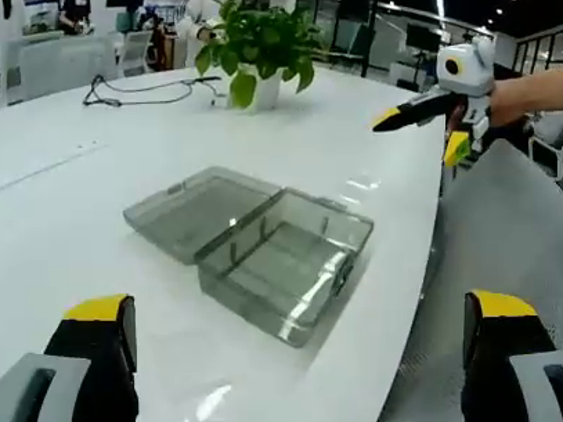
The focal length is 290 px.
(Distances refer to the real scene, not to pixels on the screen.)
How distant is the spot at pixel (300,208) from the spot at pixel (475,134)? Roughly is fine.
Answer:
Approx. 25 centimeters.
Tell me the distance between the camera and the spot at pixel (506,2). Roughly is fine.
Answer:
Approx. 288 centimeters.
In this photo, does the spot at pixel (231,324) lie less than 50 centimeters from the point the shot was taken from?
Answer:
Yes.
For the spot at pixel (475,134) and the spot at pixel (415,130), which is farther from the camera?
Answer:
The spot at pixel (415,130).
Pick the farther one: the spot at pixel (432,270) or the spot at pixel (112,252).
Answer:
The spot at pixel (432,270).
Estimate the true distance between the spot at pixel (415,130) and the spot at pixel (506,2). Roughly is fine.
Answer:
Approx. 518 centimeters.
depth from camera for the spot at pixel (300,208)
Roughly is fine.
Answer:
Approx. 35 centimeters.
